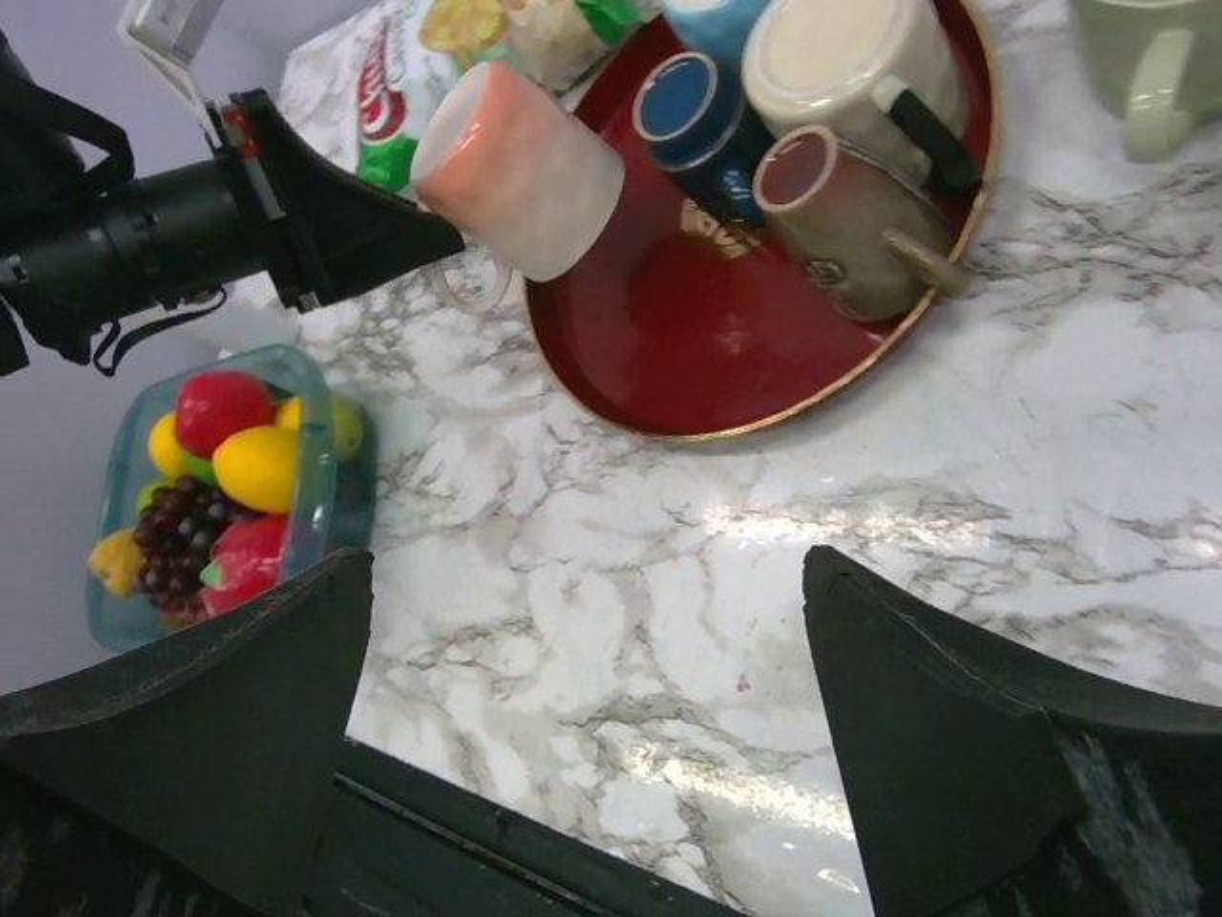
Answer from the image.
Need to know how long the brown mug at (871, 239) is before moving on.
A) 2.6 in
B) 1.7 in
C) 3.8 in
D) 1.2 in

C)

Give me the direct distance from the red tray at (684, 329) to the white mug at (816, 62).
A) 6.4 in
B) 10.2 in

A)

Distance from camera: which is greater, the dark blue mug at (707, 138) or the brown mug at (871, 239)?
A) the dark blue mug
B) the brown mug

A)

Report the depth value at the pink mug at (506, 163).
A) 7.1 in
B) 30.7 in
C) 14.7 in
D) 3.4 in

C)

Let me know the depth of the white mug at (816, 62).
A) 26.2 in
B) 6.7 in
C) 13.2 in

C)

